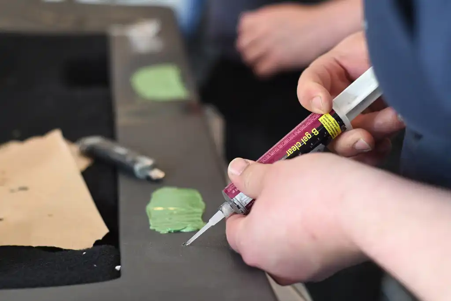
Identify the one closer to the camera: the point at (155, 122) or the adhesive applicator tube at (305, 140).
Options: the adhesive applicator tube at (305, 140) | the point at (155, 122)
the adhesive applicator tube at (305, 140)
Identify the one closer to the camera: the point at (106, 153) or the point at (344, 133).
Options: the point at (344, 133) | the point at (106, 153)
the point at (344, 133)
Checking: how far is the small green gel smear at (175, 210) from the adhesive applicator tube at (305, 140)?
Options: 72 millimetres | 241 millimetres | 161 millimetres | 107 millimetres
107 millimetres
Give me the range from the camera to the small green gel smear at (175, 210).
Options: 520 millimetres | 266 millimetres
520 millimetres
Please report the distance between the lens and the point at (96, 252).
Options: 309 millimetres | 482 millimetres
482 millimetres
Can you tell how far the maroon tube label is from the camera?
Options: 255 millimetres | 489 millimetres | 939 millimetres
489 millimetres
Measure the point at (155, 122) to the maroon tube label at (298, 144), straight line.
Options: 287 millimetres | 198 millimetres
198 millimetres
